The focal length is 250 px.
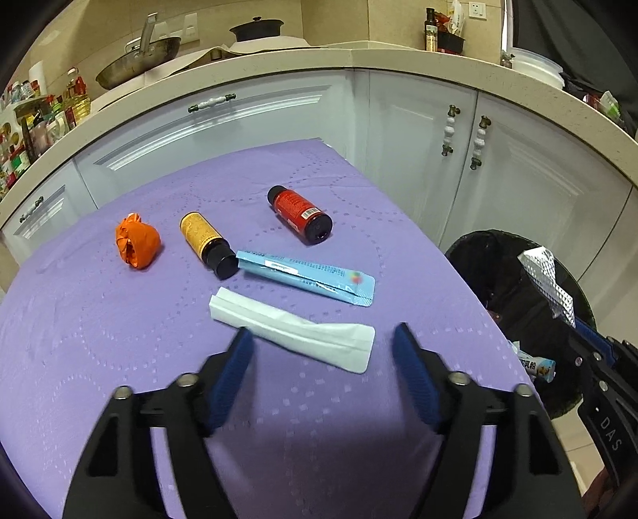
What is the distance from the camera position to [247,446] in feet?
0.30

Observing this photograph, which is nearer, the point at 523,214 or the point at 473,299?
the point at 473,299

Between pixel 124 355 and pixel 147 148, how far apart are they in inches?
21.87

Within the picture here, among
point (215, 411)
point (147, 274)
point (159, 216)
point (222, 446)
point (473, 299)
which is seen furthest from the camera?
point (159, 216)

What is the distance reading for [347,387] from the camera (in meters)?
0.11

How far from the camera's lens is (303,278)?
14.6 centimetres

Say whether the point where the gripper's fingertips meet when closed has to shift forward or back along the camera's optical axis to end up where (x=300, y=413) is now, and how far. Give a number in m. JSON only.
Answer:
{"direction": "back", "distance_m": 0.026}

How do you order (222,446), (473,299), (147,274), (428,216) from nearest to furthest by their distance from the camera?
(222,446) → (473,299) → (147,274) → (428,216)

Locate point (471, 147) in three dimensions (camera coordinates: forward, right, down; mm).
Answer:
(387, 303, -247)

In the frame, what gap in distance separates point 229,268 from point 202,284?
2.6cm

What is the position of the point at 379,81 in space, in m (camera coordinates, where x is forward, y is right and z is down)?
(0.505, 0.151, -0.504)

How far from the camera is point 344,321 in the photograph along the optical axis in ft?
0.45

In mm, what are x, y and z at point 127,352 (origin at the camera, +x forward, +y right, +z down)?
(124, -137, 59)

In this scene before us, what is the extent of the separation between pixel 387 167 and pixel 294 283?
2.096ft

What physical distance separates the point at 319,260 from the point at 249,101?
0.56 metres

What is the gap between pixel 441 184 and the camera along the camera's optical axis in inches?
20.33

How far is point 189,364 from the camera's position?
122 mm

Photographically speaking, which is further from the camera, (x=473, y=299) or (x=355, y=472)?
(x=473, y=299)

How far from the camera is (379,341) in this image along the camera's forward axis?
0.419ft

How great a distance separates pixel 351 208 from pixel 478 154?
1.182 ft

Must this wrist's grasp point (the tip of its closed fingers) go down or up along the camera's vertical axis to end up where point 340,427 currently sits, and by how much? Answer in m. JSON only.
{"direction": "down", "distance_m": 0.041}

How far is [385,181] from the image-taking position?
2.309ft

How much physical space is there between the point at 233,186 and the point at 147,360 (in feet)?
0.67

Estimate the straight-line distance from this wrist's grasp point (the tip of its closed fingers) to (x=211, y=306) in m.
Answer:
0.07

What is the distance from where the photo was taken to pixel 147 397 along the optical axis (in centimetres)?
6.4

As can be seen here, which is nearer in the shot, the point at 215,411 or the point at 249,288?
the point at 215,411

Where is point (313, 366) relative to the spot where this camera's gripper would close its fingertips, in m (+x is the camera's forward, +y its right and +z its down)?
(-0.010, -0.005, 0.016)
